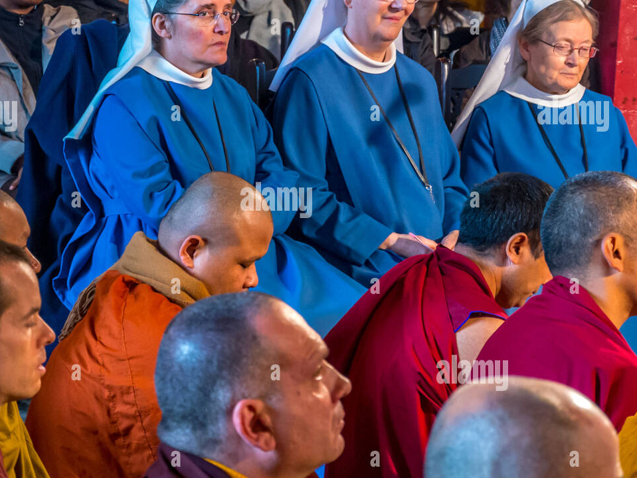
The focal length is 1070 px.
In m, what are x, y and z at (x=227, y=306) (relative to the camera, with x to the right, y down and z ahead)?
(-0.15, 0.11, 1.78)

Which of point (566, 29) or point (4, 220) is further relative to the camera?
point (566, 29)

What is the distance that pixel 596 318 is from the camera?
2.55 meters

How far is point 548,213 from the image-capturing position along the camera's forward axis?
276cm

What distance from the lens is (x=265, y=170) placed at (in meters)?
3.91

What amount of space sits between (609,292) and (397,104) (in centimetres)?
177

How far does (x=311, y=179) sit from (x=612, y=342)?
5.60ft

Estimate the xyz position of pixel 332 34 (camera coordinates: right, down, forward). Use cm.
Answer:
(6, -81, 423)

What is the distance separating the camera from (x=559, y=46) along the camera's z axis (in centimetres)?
439

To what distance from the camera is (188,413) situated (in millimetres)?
1725

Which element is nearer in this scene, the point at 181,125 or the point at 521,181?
the point at 521,181

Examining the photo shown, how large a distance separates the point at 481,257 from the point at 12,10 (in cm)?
247

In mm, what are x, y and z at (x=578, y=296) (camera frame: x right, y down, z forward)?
(624, 137, 2602)

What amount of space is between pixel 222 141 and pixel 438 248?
1.25m

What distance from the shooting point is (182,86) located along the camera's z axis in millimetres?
3876

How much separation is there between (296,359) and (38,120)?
2503mm

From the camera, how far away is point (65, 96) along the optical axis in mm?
4047

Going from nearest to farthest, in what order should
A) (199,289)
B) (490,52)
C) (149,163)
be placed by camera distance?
1. (199,289)
2. (149,163)
3. (490,52)

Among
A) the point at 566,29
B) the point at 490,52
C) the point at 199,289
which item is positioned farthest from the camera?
the point at 490,52

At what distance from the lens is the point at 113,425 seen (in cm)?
249

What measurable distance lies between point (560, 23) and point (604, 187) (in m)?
1.81

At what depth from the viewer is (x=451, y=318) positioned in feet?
8.94
